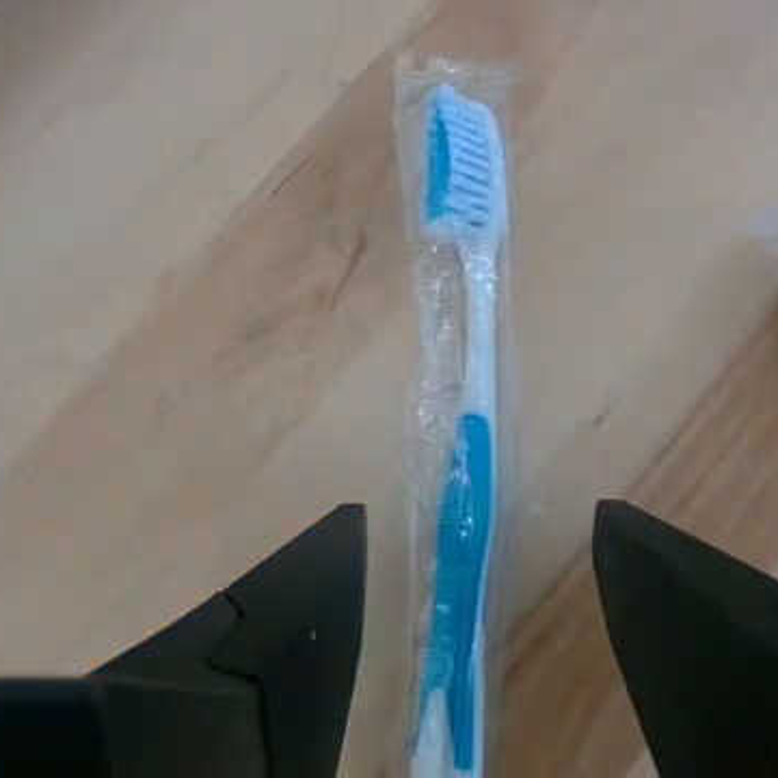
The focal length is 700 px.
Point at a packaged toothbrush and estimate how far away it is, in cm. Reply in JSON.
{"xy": [450, 94], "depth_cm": 14.4}
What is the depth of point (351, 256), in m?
0.147
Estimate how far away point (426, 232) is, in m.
0.144
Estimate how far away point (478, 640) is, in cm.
12.4
